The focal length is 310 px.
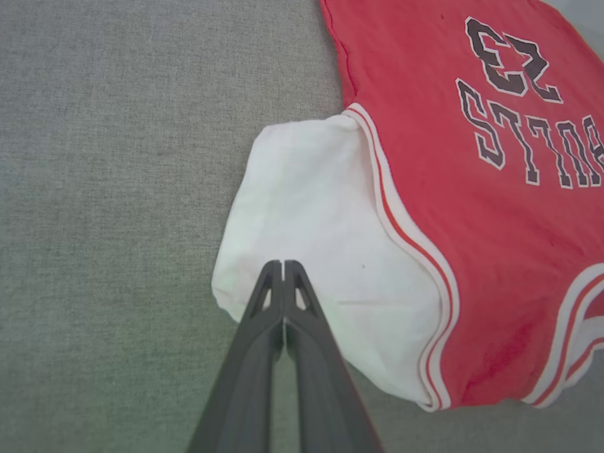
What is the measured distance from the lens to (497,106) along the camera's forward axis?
0.210m

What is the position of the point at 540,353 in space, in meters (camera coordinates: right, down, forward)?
(0.120, 0.064, 0.158)

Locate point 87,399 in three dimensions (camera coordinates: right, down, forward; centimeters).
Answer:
(-8.1, 6.6, 11.2)

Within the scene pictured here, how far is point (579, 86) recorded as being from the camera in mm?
248

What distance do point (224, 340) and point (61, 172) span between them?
0.102m

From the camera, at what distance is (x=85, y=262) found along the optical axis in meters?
0.122

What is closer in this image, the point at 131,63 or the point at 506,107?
the point at 131,63

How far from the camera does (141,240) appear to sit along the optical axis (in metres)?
0.129

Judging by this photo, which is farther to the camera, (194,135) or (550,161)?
(550,161)

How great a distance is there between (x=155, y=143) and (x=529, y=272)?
20.2cm

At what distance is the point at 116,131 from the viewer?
5.44 inches

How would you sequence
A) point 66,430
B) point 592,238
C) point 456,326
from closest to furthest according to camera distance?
point 66,430 → point 456,326 → point 592,238

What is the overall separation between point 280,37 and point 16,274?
0.179 m

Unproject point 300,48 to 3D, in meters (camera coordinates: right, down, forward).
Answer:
(-0.001, -0.107, 0.181)

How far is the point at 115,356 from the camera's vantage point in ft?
0.386

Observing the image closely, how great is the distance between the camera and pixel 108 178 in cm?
13.2

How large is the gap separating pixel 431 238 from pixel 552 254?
0.283ft

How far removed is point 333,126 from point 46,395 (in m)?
0.166

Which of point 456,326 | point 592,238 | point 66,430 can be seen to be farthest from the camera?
point 592,238

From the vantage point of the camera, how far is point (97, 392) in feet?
0.373

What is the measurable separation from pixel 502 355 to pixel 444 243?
0.203 ft

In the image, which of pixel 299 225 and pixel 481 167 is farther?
pixel 481 167

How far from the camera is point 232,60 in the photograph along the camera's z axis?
167 millimetres
